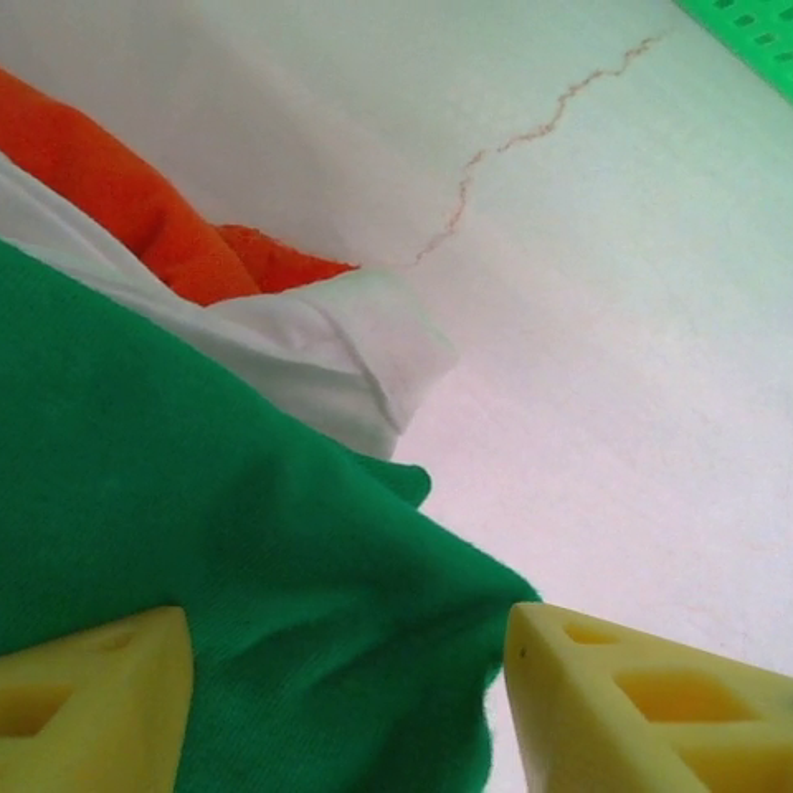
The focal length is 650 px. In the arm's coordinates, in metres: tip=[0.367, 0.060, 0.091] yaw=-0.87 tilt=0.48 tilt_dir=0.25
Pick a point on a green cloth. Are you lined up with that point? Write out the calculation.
Green cloth: at (55, 496)
Where the gripper would land: (347, 637)
Error right in the picture ≈ -0.038 m
Error up in the picture ≈ 0.023 m
Picture right, in the arm's axes = (cos(yaw), sin(yaw)) = (cos(-0.87), sin(-0.87)) = (0.645, -0.764)
Picture up, in the arm's axes = (-sin(yaw), cos(yaw)) = (0.764, 0.645)
Move = error right · picture right + error up · picture up = -0.038 · (0.645, -0.764) + 0.023 · (0.764, 0.645) = (-0.007, 0.044) m
New position = tip + move = (0.367, 0.060) + (-0.007, 0.044) = (0.360, 0.104) m
Distance to move = √((-0.007)² + 0.044²) = 0.045 m
Lined up (within 0.02 m)? 0.045 ≥ 0.02, so no
